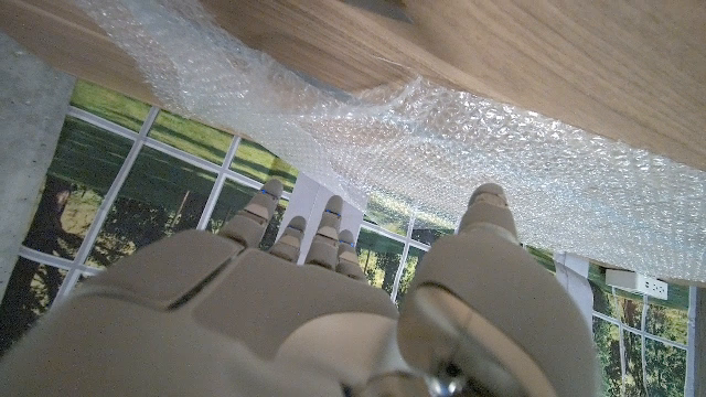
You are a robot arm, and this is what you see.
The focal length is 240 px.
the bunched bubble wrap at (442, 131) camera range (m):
0.233
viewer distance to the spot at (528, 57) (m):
0.151
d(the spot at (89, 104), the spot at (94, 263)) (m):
0.229
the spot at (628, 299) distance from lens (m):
0.754
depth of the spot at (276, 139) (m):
0.361
